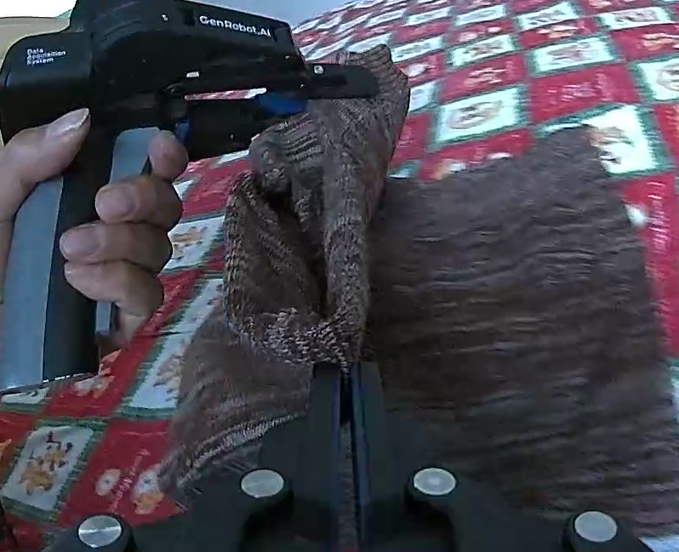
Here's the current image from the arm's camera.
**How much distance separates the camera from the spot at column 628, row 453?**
170 mm

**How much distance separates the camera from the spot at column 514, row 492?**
184 mm

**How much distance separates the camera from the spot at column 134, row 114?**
193 mm

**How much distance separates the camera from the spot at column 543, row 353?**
225 mm

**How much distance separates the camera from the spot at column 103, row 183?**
189 mm

